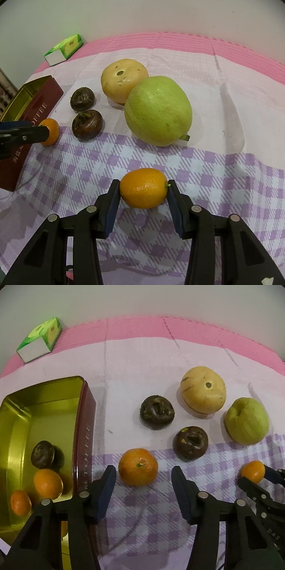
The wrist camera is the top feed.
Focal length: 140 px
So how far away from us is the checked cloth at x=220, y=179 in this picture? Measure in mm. Roughly 119 mm from the viewpoint.
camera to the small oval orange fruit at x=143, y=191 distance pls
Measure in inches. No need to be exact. Close to 4 in.
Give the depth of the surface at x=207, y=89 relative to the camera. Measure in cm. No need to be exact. That's 18 cm.
